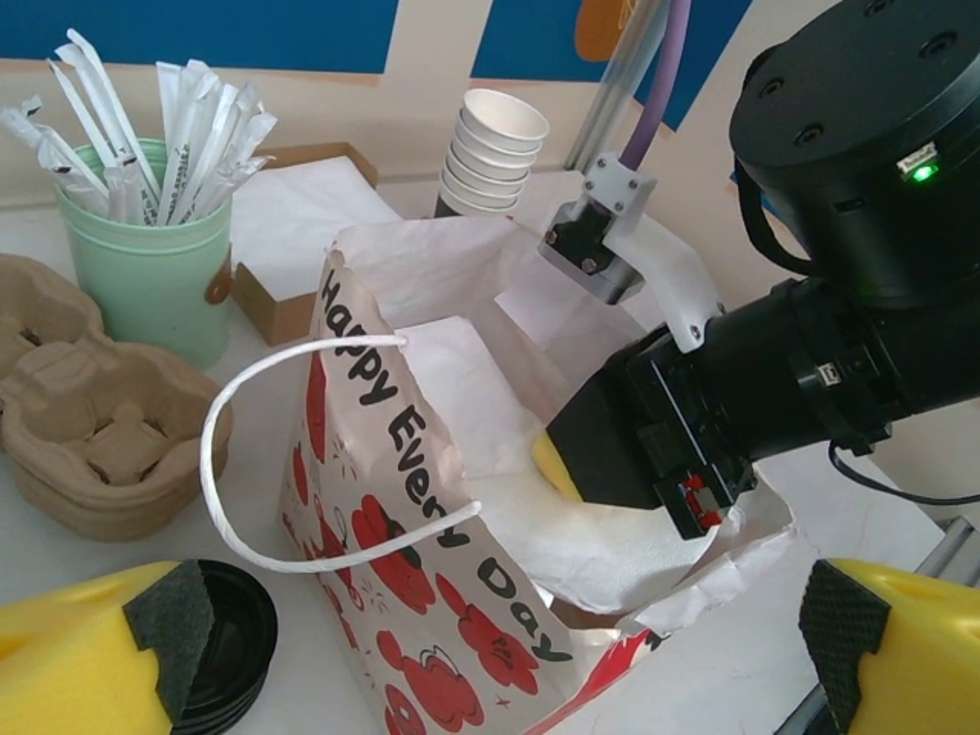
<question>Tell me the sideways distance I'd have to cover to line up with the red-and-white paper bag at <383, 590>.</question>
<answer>left: 5.3 cm</answer>
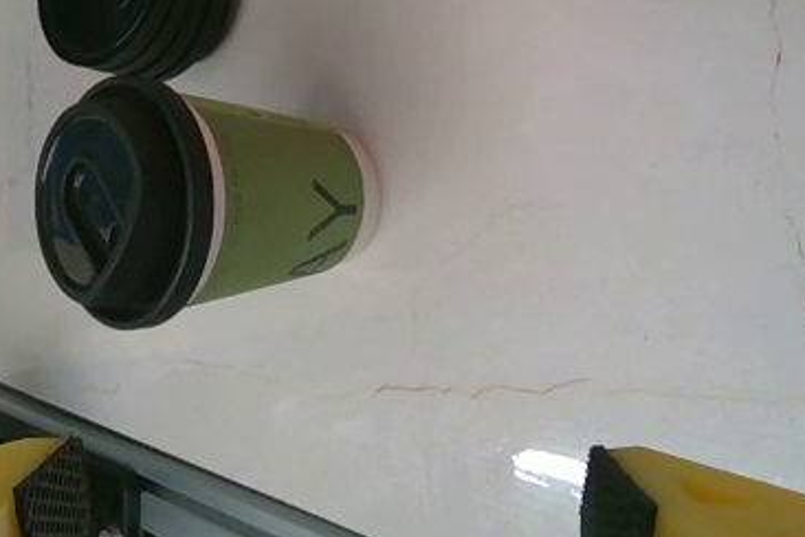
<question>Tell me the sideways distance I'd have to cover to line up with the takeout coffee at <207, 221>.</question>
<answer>left: 4.0 cm</answer>
